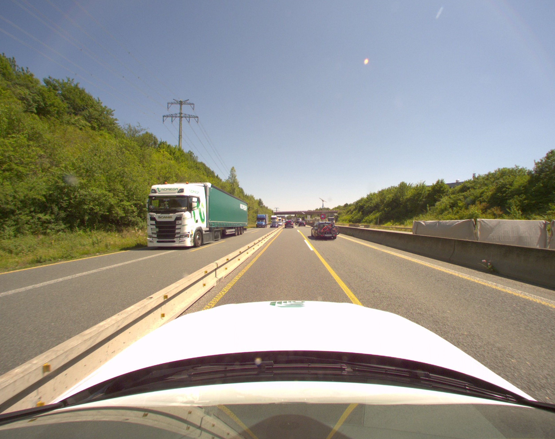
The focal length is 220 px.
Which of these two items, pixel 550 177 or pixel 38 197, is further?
pixel 550 177

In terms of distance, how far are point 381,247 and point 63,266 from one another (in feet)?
45.2

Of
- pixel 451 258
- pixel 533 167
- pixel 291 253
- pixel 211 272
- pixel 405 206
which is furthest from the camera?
pixel 405 206

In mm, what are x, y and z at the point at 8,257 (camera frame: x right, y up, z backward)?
(-9776, -1383, -8232)

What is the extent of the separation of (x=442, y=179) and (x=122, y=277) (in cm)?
6367

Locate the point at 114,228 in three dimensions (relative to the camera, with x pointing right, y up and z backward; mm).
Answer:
(-11902, -620, -16220)

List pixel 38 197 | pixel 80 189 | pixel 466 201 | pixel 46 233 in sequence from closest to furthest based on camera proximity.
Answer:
1. pixel 38 197
2. pixel 46 233
3. pixel 80 189
4. pixel 466 201

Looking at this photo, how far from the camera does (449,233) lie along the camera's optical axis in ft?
38.1

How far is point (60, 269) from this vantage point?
7.55 m

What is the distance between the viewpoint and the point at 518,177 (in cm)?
3150

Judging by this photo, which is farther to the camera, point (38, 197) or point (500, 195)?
point (500, 195)

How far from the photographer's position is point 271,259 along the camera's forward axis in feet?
27.9

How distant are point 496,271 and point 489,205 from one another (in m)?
37.3

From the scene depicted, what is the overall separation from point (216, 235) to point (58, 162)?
35.7ft

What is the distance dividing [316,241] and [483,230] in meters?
9.12

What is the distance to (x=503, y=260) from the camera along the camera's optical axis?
588cm

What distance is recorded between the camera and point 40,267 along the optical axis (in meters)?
7.97

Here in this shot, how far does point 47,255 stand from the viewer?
30.2 ft

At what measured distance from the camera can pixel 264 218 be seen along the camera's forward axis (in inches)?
2038

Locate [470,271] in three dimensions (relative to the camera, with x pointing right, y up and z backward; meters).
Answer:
(5.71, -1.50, -6.18)

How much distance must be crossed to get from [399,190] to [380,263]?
2532 inches

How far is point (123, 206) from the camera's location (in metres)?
16.5

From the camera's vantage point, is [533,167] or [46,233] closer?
[46,233]
